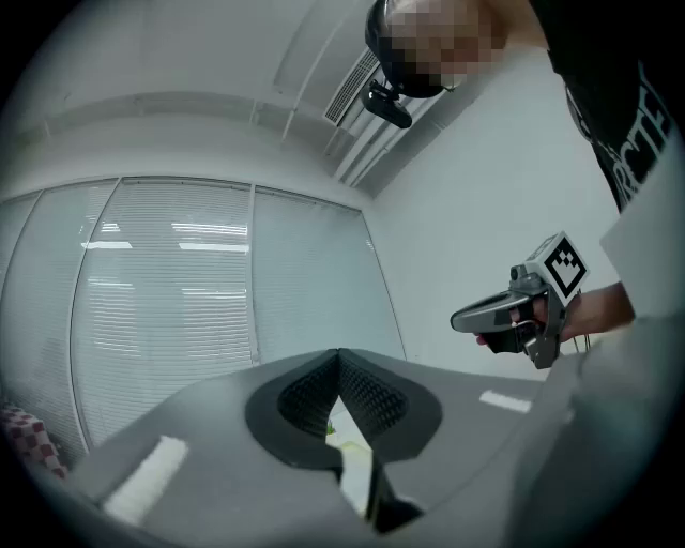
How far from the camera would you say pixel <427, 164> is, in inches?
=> Measured from the camera, pixel <427, 164> is 53.6 in away.
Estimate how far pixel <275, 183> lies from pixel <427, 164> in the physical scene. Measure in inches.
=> The distance separating pixel <427, 164> and pixel <275, 183> is roughly 58.4 in.
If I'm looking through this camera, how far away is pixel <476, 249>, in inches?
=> The distance between the lens and pixel <476, 249> is 39.4 in.
